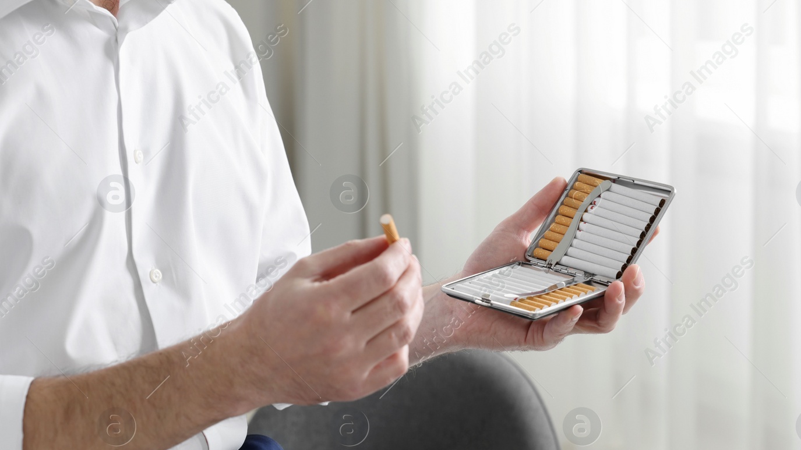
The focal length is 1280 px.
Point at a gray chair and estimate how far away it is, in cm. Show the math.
Position in the image: (420, 437)
Endpoints: (250, 431), (549, 423)
Apparent size = √((549 - 250)² + (431 - 423)²) = 299 px
True size ≈ 39.5 cm
Depth = focal length × true size / apparent size = 1280 × 39.5 / 299 = 169.1 cm
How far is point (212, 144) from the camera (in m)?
1.37
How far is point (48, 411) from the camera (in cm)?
109.1
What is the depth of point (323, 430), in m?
1.67
